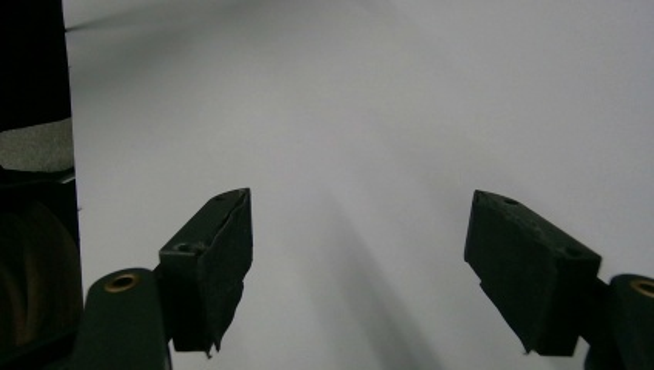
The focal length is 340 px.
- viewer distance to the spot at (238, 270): 0.087 m
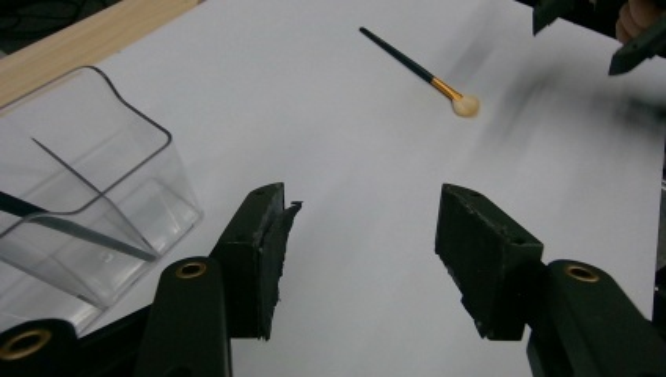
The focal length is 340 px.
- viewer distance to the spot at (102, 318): 0.209 m
